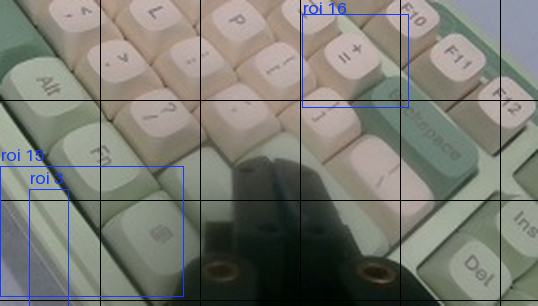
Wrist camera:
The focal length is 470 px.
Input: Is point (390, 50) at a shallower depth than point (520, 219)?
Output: nope
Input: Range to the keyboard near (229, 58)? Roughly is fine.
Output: The keyboard near (229, 58) sits about 13 cm away.
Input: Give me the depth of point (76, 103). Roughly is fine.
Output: Maybe 11 cm.
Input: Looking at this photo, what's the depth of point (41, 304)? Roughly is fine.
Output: 11 cm or so.
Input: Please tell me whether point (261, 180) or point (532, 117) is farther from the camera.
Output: Point (532, 117) is more distant.
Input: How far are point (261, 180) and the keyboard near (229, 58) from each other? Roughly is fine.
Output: My estimate is 5 cm.
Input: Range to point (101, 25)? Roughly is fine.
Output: The depth is 12 cm.
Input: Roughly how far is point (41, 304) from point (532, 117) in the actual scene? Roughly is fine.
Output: About 15 cm.
